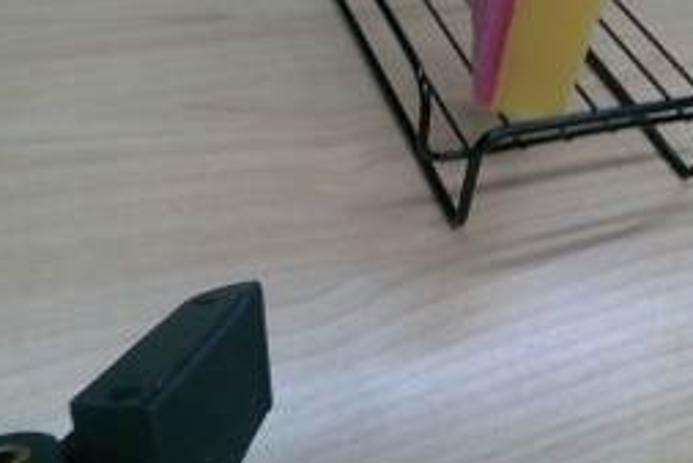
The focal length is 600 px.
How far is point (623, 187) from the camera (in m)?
0.239
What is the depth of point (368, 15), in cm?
27.8
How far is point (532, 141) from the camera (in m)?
0.189
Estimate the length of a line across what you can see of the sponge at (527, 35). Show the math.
True span ~ 3.6 cm
Edges: (475, 35), (590, 35)
Span in the image = 590 - 475 = 115 px
